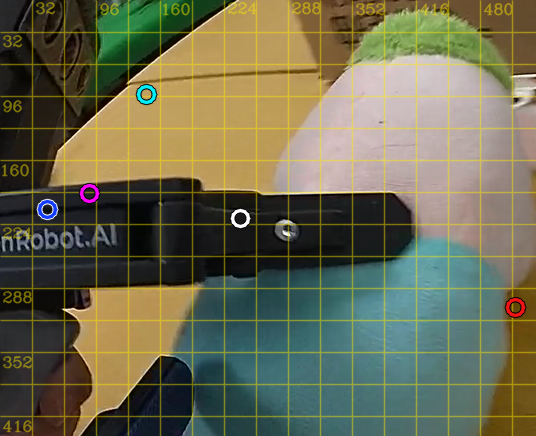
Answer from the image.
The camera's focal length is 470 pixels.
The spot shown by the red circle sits one hundred sixty-three millimetres from the camera.
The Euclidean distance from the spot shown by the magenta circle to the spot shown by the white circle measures thirty-three millimetres.
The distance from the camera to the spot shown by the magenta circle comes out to eighty-six millimetres.
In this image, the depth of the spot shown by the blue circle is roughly eighty-five millimetres.
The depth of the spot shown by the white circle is one hundred three millimetres.
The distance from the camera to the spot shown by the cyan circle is five hundred seventy-four millimetres.
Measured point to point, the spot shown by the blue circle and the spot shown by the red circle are one hundred sixty-four millimetres apart.
